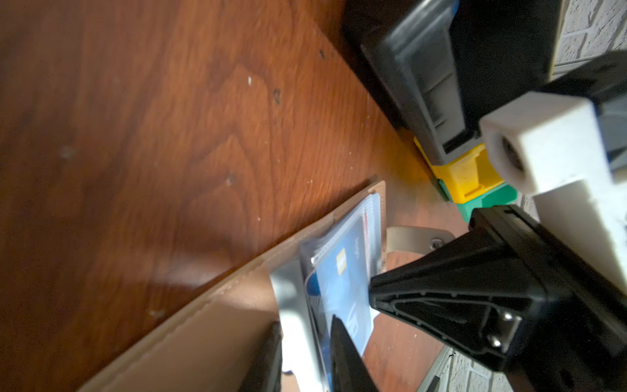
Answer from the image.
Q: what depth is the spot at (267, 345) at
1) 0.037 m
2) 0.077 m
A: 2)
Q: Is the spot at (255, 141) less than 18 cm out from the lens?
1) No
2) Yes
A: 2)
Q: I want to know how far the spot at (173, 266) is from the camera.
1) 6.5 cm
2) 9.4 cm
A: 1)
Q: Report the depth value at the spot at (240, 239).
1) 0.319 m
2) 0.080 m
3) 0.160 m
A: 2)
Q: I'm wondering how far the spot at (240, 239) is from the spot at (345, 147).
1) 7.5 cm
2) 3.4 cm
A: 1)
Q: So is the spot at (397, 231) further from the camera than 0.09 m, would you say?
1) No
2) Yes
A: 2)
